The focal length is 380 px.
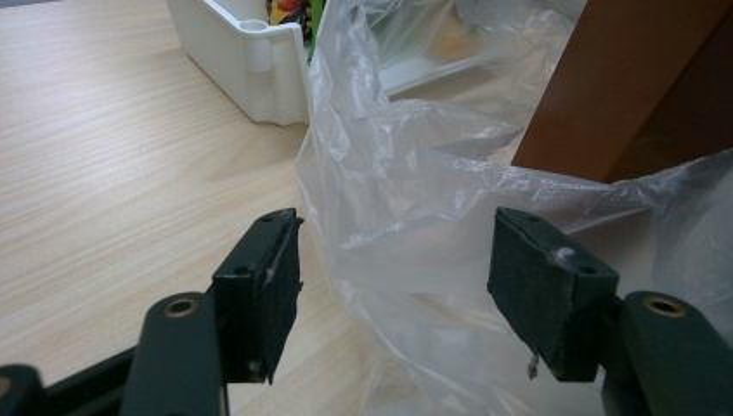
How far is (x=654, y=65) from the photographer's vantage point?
110 mm

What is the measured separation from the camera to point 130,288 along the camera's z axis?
18.4 cm

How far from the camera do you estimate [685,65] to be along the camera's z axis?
102mm

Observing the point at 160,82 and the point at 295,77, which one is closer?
the point at 295,77

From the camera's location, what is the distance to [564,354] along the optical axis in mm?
71

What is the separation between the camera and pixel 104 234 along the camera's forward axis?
203 mm

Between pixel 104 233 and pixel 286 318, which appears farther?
pixel 104 233

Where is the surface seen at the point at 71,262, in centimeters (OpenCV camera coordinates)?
(-15.1, 2.8, 19.0)

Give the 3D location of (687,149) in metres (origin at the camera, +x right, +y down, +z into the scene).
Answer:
(0.106, -0.019, 0.123)

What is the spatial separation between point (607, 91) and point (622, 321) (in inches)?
3.79

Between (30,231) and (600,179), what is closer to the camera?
(600,179)

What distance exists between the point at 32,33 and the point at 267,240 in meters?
0.430

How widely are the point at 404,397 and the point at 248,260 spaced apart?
119mm

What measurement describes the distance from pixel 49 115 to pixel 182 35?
0.121m

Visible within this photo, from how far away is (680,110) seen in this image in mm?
111

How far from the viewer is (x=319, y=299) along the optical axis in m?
0.190

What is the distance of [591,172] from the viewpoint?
0.451ft

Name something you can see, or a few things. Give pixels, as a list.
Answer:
- film [406,215]
